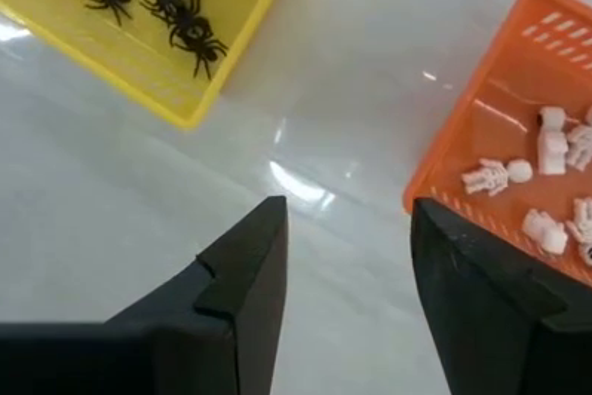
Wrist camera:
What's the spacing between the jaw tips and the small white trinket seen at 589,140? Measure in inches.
Close to 7.4in.
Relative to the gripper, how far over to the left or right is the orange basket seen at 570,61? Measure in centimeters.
12.1cm right, roughly.
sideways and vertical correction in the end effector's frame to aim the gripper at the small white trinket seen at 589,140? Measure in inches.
Go 5.1in right and 1.1in down.
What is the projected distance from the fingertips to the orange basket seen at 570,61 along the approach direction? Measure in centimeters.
Approx. 14.9cm.
